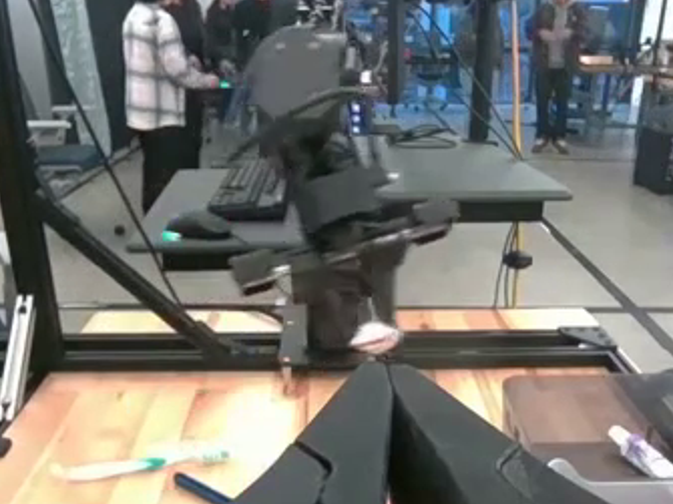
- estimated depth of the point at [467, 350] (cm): 86.5
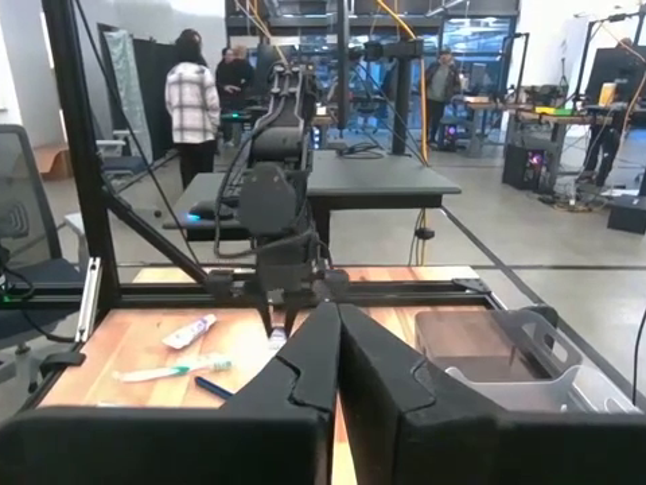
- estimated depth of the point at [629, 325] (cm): 242.2
